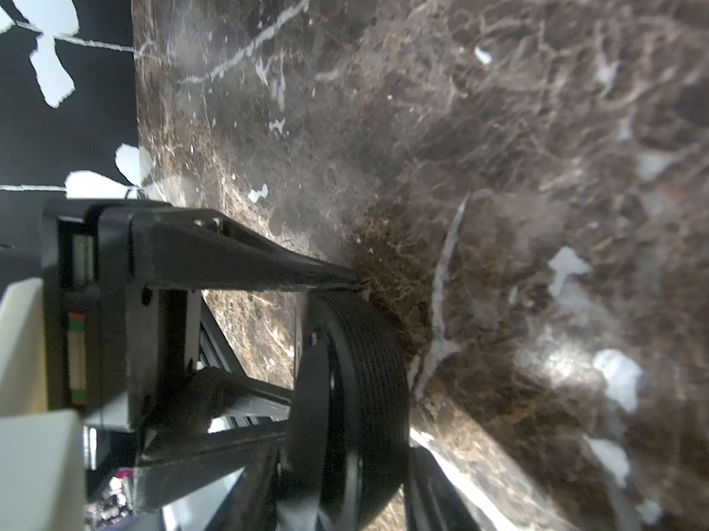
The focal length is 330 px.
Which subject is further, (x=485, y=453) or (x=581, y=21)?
(x=485, y=453)

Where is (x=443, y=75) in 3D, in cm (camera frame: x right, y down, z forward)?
(2.7, -5.5, 10.5)

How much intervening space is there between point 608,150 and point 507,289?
0.038 meters

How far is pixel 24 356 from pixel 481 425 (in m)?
0.128

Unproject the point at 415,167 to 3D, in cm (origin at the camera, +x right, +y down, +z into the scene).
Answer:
(2.1, -3.2, 11.7)

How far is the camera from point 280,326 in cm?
20.9

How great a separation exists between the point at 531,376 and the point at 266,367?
0.596 ft

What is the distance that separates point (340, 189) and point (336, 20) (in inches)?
2.55

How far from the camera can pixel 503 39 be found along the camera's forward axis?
9.1 centimetres

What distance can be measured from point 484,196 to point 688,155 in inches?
1.63

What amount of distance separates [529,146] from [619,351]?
0.165 feet

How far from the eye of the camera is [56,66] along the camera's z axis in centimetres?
46.8

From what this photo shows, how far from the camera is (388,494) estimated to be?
0.090 metres

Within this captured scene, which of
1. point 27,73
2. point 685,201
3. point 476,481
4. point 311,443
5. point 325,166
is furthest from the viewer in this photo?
point 27,73

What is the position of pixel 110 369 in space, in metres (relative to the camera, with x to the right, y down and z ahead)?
(-0.078, 0.031, 0.102)

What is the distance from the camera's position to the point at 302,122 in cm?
16.7

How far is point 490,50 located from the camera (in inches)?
3.70

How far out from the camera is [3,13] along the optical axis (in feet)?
1.382

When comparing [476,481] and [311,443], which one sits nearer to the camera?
[311,443]

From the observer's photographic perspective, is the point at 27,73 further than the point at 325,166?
Yes

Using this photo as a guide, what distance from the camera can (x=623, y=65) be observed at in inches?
2.90

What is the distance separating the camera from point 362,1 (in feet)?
0.419

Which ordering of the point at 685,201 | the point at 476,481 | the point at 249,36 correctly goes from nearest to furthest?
the point at 685,201 → the point at 476,481 → the point at 249,36
